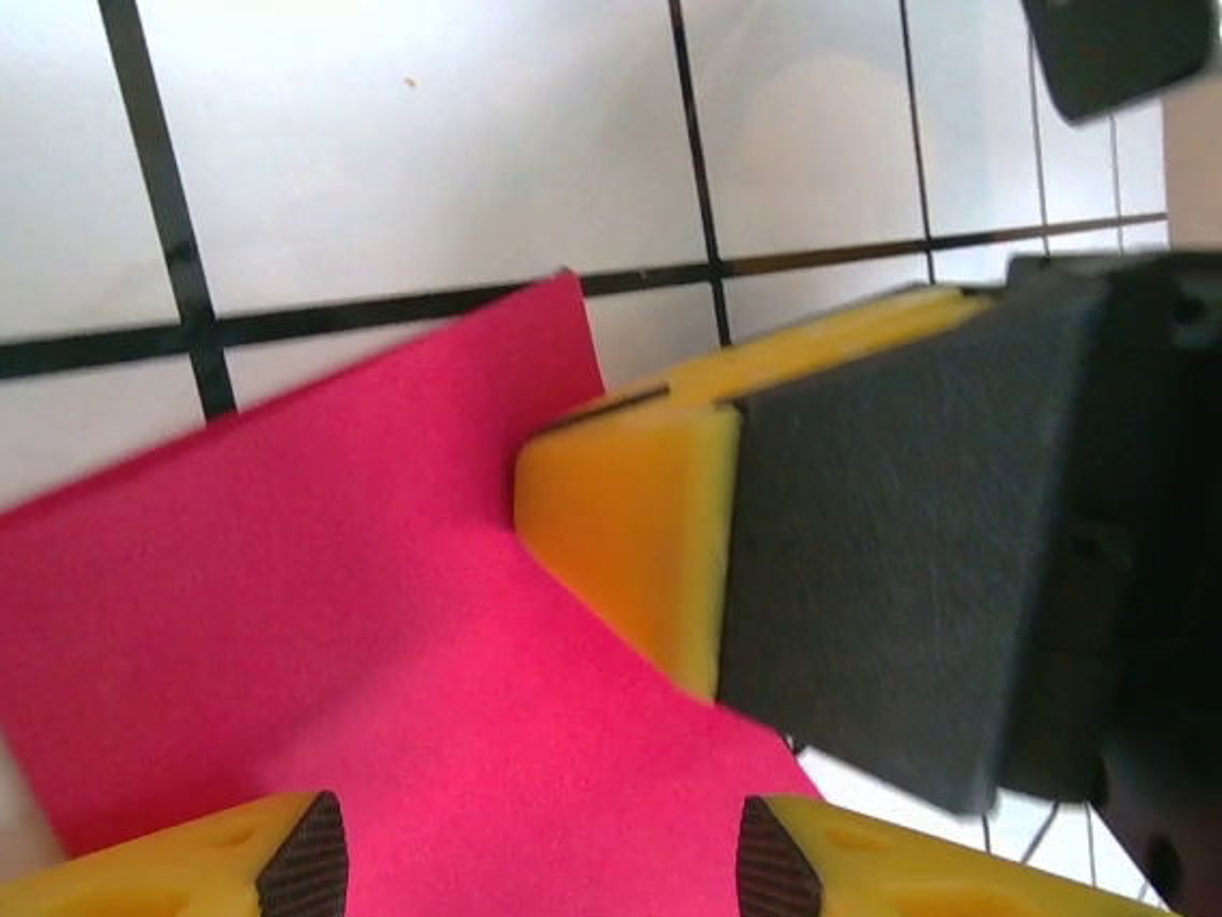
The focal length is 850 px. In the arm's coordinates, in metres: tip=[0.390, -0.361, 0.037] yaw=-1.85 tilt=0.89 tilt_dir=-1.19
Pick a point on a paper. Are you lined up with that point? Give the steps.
Paper: pixel (319, 646)
Going straight down, the gripper lands at: (402, 784)
Offset right in the image ≈ -0.013 m
Offset up in the image ≈ 0.019 m
Image right, in the arm's axes = (cos(yaw), sin(yaw)) = (cos(-1.85), sin(-1.85)) = (-0.276, -0.961)
Image up, in the arm's axes = (-sin(yaw), cos(yaw)) = (0.961, -0.276)
Move = offset right × image right + offset up × image up = -0.013 × (-0.276, -0.961) + 0.019 × (0.961, -0.276) = (0.022, 0.007) m
New position = tip + move = (0.390, -0.361) + (0.022, 0.007) = (0.412, -0.354) m
Length of the move = √(0.022² + 0.007²) = 0.023 m
Lined up (within 0.02 m)? 0.023 ≥ 0.02, so no
